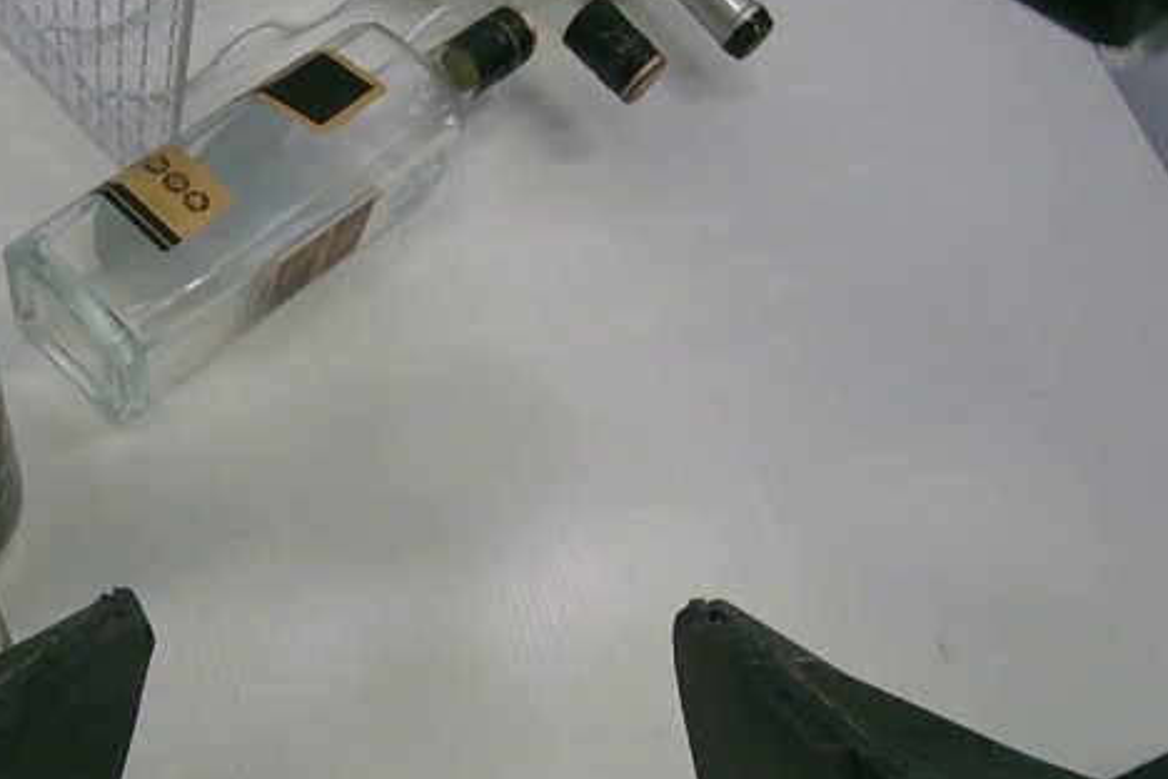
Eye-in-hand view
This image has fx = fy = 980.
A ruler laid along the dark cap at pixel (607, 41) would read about 2 inches.
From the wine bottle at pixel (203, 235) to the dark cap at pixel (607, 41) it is 9 inches.
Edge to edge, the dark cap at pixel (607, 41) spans 1 inch.
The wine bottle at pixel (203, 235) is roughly 3 inches across.
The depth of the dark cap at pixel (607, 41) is 19 inches.
